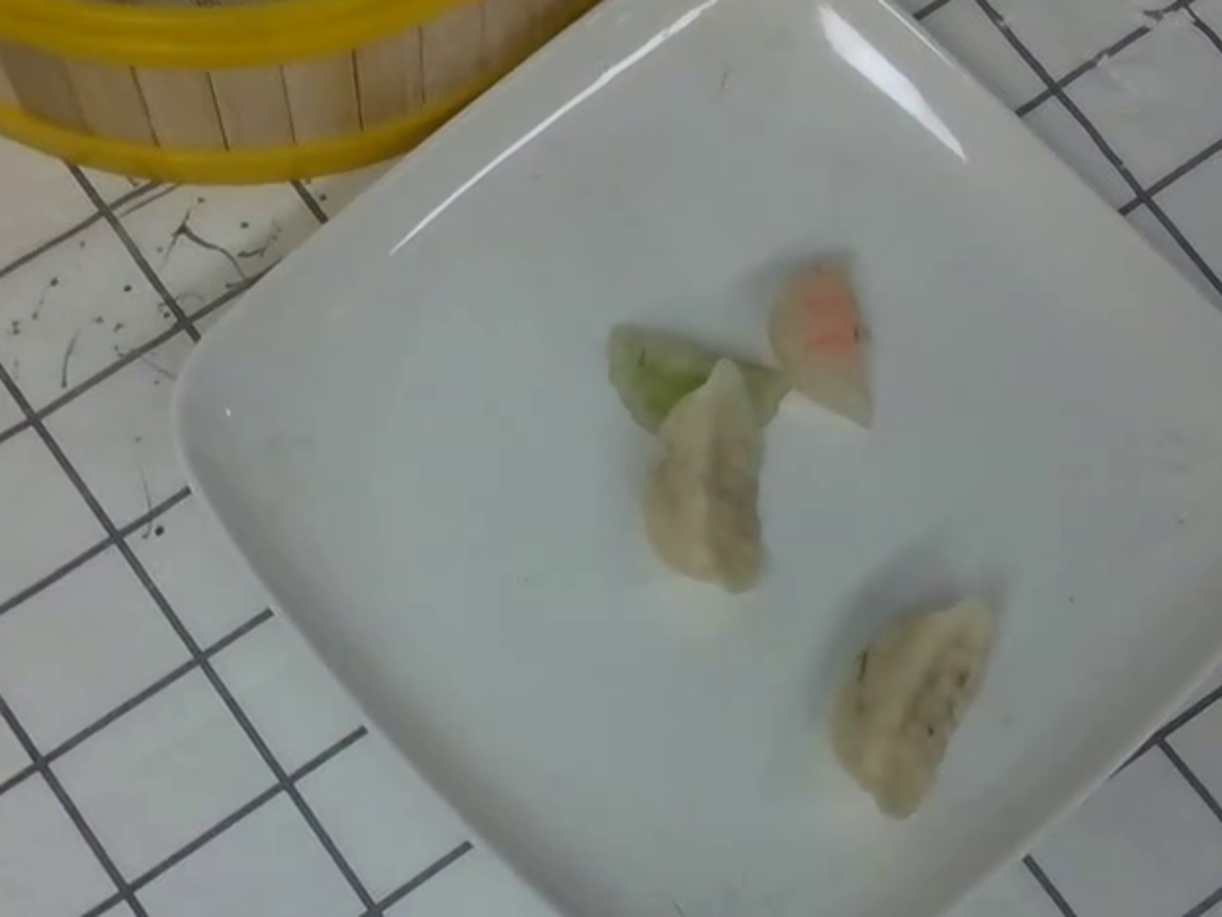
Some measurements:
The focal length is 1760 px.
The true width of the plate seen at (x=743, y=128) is 23 cm.
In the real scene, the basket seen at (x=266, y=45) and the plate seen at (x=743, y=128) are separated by 14 cm, point to point.
